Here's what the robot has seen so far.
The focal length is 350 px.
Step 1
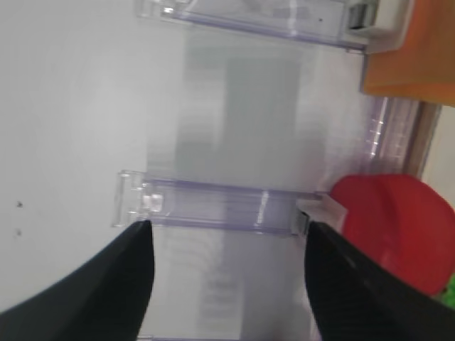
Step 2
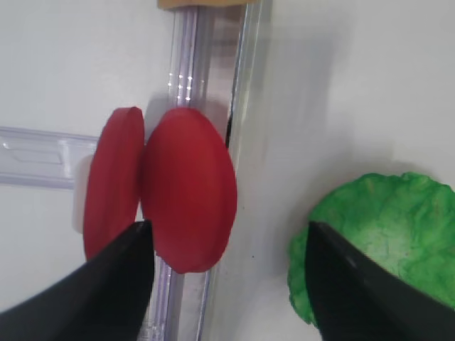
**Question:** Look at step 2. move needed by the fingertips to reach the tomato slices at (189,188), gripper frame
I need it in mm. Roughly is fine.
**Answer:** It's 18 mm to the left, 1 mm up and 33 mm forward.

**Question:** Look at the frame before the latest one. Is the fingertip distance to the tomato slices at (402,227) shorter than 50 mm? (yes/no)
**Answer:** no

